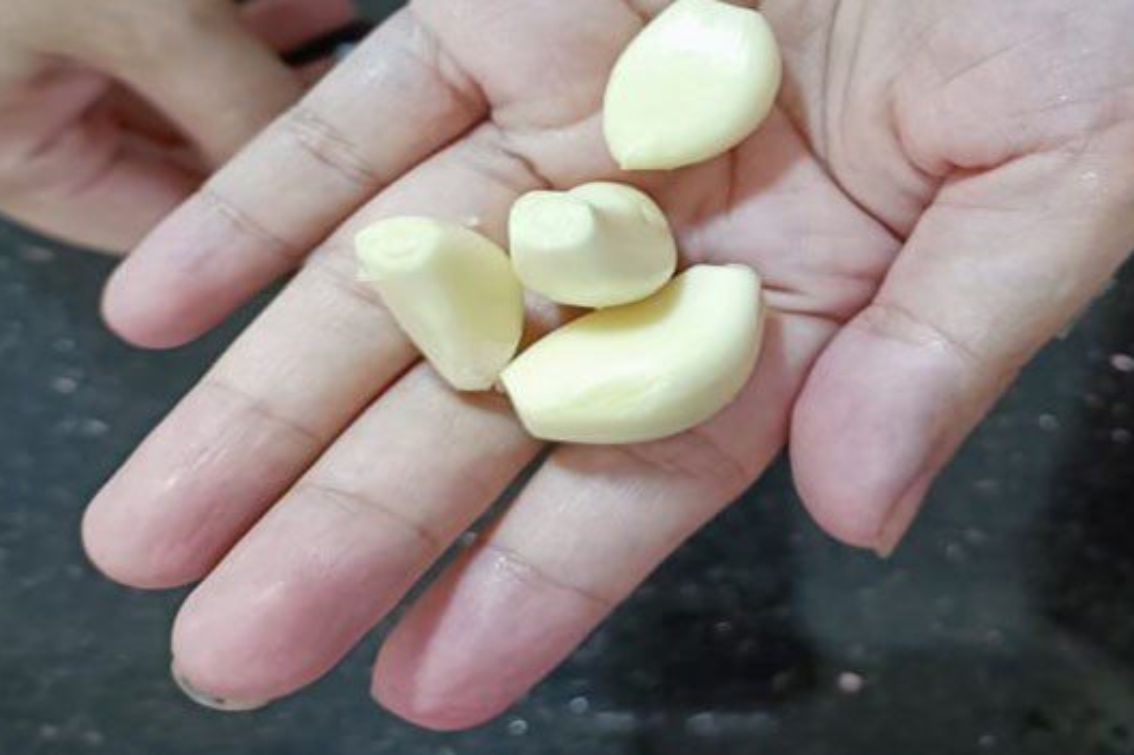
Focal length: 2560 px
**Question:** What's the spatial distance between the peeled garlic clove seen at (644, 361) and the surface at (43, 608) (cm)? A rough figure will do. Answer in JSON.
**Answer:** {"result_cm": 14}

**Question:** How long would a straight line from the surface at (959, 305) to the surface at (687, 215) be (cm)? A rough figure will do. Answer in JSON.
**Answer:** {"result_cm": 5}

**Question:** How far is the peeled garlic clove seen at (644, 361) from where the picture was taken (cm)? A rough figure will do. Answer in JSON.
**Answer:** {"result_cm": 33}

**Question:** ok so the surface at (43, 608) and the surface at (959, 305), which one is further away from the camera in this shot
Answer in JSON.
**Answer:** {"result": "surface at (43, 608)"}

**Question:** Compute the depth of the surface at (687, 215) in camera coordinates. Give it in cm. A rough figure will do. Answer in JSON.
**Answer:** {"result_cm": 36}

**Question:** What depth would a depth sensor at the camera report for the surface at (316, 359) (cm)? A rough figure will do. Answer in JSON.
**Answer:** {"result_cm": 34}

